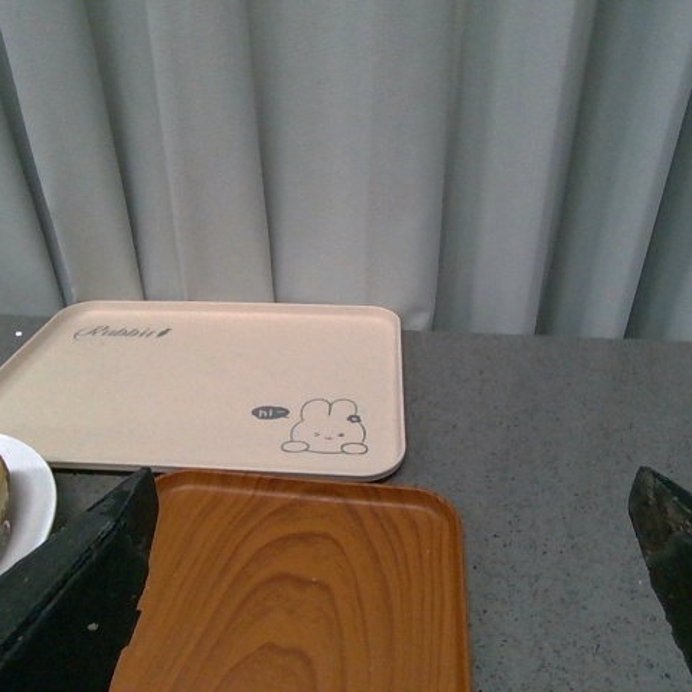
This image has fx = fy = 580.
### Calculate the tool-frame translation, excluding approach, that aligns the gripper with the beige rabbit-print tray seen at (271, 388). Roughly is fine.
To line the gripper up with the beige rabbit-print tray seen at (271, 388) in its own frame, it should move 7 centimetres left and 22 centimetres down.

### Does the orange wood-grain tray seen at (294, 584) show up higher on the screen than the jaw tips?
No.

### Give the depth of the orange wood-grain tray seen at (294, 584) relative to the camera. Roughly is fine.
Measured from the camera, the orange wood-grain tray seen at (294, 584) is 35 centimetres away.

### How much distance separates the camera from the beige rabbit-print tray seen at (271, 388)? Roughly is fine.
By my estimate, the beige rabbit-print tray seen at (271, 388) is 52 centimetres from the camera.

